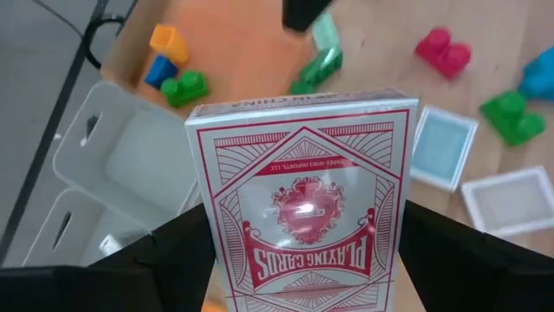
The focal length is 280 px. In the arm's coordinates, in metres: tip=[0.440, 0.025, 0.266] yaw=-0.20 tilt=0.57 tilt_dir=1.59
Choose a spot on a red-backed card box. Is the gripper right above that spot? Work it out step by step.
Red-backed card box: at (305, 204)
Going straight down, the gripper lands at: (305, 207)
Error right in the picture ≈ 0.001 m
Error up in the picture ≈ 0.000 m
Picture right, in the arm's axes = (cos(yaw), sin(yaw)) = (cos(-0.20), sin(-0.20)) = (0.980, -0.199)
Picture up, in the arm's axes = (-sin(yaw), cos(yaw)) = (0.199, 0.980)
Move = error right * picture right + error up * picture up = 0.001 * (0.980, -0.199) + 0.000 * (0.199, 0.980) = (0.001, 0.000) m
New position = tip + move = (0.440, 0.025) + (0.001, 0.000) = (0.441, 0.025) m
Length of the move = sqrt(0.001^2 + 0.000^2) = 0.001 m
Lined up (within 0.02 m)? 0.001 < 0.02, so yes
